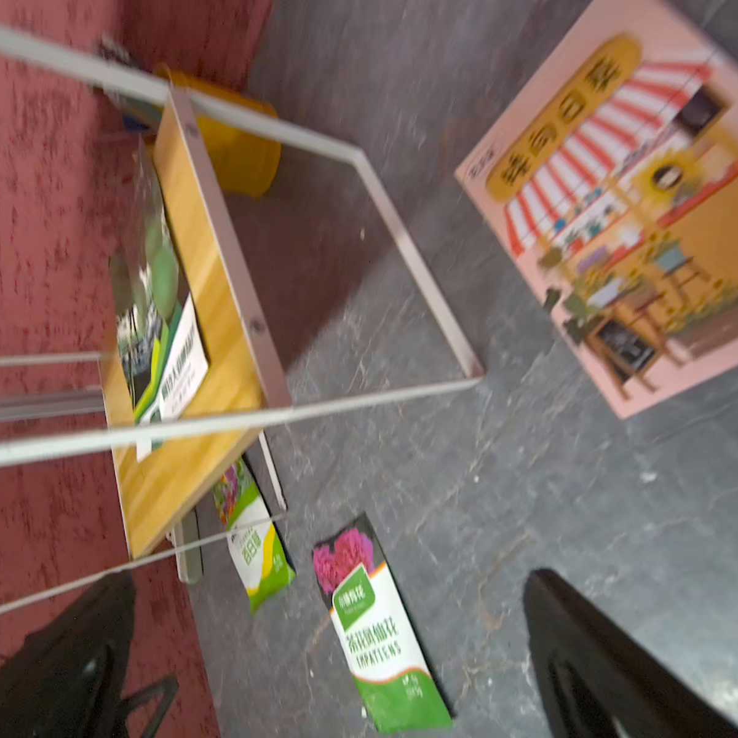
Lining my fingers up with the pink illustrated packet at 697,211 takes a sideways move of 17 centimeters to the right.
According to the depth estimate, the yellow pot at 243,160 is 43 centimeters from the camera.
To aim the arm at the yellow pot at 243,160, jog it 8 centimeters to the left and 7 centimeters up.
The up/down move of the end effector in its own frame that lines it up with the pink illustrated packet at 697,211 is 6 centimeters up.
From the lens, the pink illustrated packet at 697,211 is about 18 centimeters away.
